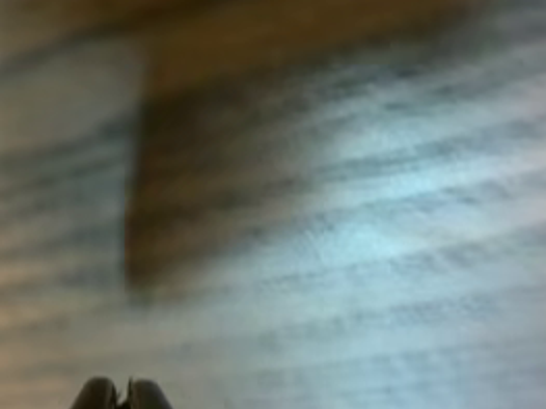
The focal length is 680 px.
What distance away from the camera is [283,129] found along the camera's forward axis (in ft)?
0.283

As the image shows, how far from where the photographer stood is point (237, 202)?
3.66 inches

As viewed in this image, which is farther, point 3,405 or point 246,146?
point 3,405

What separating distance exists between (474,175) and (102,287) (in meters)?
0.055

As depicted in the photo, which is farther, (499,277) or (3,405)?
(3,405)

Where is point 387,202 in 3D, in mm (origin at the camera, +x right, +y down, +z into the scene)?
(14, 0, 93)

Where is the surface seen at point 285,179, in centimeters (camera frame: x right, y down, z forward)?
(0.1, -0.3, 9.1)

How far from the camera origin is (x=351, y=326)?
0.350 feet

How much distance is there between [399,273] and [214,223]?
26 millimetres

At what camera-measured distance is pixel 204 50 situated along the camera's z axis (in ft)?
0.262

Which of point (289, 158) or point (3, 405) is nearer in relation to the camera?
point (289, 158)

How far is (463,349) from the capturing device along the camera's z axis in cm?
10.9

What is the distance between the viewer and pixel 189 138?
0.286 ft

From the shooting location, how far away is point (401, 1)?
7.7cm

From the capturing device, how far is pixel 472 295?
10.2 centimetres

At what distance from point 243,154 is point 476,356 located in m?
0.048

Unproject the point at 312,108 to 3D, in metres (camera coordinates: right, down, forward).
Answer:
(0.004, -0.012, 0.084)

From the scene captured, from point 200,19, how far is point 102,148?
2.2 centimetres

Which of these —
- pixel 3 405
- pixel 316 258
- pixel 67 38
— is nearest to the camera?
pixel 67 38

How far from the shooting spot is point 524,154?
0.088 m

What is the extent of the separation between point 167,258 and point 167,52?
33 millimetres

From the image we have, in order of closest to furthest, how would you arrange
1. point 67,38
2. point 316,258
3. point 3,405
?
point 67,38
point 316,258
point 3,405
